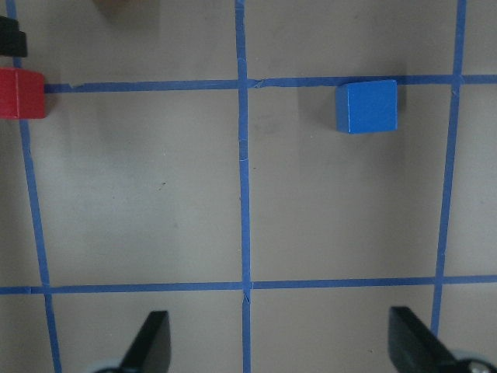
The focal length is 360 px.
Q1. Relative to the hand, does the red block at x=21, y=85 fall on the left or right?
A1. To bring the tool in line with the red block at x=21, y=85, nudge it left.

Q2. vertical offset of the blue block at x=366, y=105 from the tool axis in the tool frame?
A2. In the gripper frame, the vertical correction needed to align with the blue block at x=366, y=105 is 4.7 inches up.

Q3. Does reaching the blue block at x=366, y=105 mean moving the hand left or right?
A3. The blue block at x=366, y=105 is positioned to the gripper's right.

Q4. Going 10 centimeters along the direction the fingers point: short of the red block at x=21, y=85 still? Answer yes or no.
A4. yes

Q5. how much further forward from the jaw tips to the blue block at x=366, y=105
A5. In the pointing direction, the distance still to close between the jaws and the blue block at x=366, y=105 is 8.2 inches.

